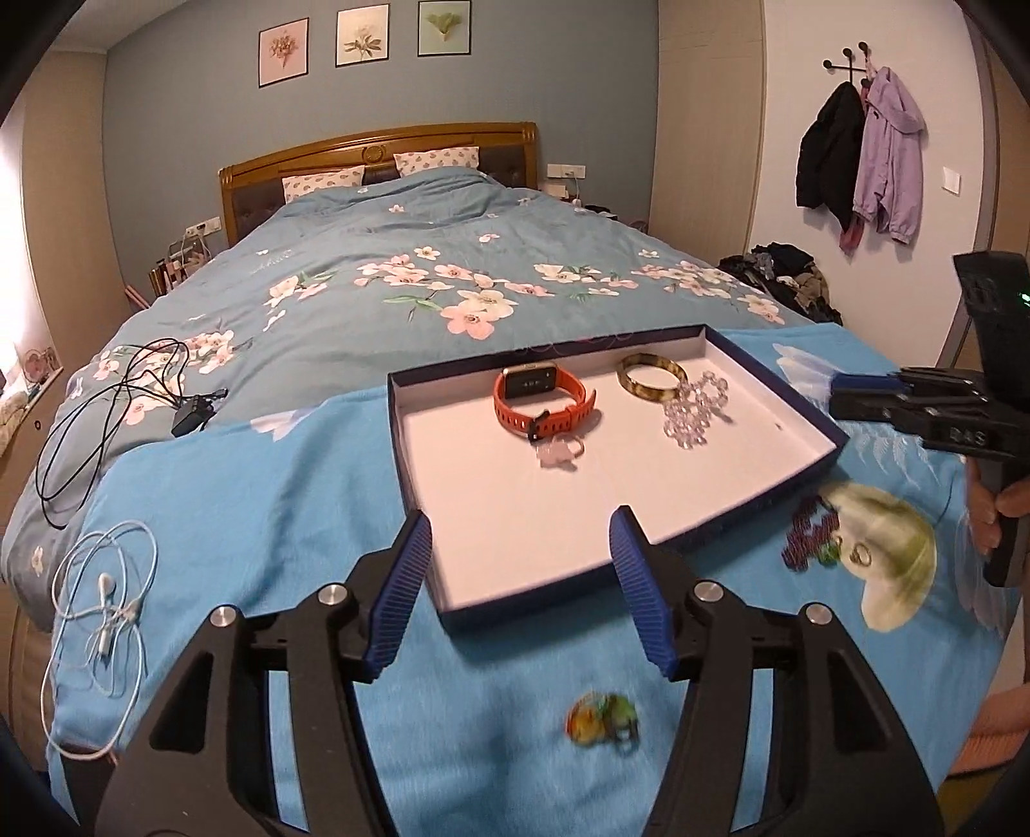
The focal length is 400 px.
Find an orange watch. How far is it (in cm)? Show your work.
Position in the image: (534, 379)
Edges: (498, 376), (578, 425)
Span in the image = √((578 - 498)² + (425 - 376)²) = 94 px
Actual span ≈ 6.9 cm
Distance = focal length × actual span / span in the image = 400 × 6.9 / 94 = 29.4 cm
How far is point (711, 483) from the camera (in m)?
0.233
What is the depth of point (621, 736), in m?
0.119
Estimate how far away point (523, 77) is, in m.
1.652
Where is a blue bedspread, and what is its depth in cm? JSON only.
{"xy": [284, 501], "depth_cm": 20.7}
